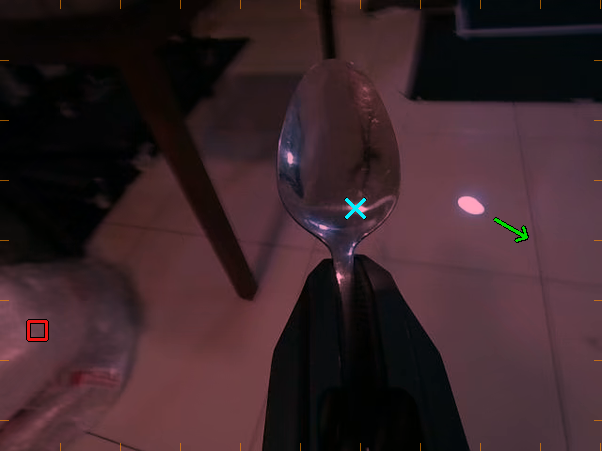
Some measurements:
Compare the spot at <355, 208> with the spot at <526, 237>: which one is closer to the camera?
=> The spot at <355, 208>
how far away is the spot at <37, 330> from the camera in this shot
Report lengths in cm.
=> 70.2 cm
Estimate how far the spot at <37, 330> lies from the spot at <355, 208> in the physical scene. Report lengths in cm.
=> 79.9 cm
